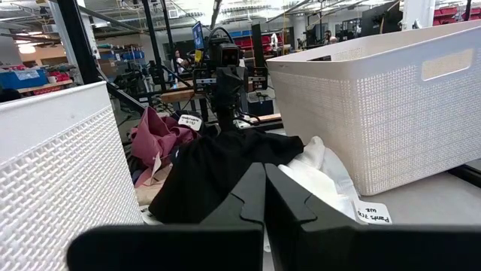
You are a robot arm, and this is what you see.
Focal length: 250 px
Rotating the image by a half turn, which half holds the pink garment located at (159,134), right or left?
right
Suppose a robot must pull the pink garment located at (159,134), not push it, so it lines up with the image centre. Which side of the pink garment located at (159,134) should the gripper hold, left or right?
right
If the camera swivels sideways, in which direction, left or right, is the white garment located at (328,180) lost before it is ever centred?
left
